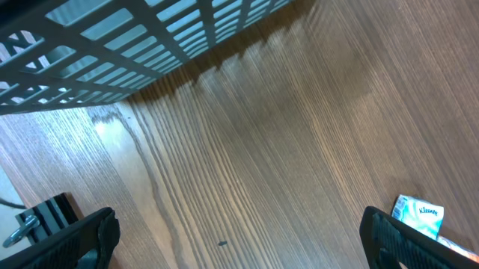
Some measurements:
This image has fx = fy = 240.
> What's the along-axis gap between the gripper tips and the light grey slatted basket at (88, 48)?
approximately 2.9 inches
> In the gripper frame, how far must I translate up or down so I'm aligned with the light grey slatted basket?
2.2 inches up
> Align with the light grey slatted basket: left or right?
left
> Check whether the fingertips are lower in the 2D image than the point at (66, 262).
no
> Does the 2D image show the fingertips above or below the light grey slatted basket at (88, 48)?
below
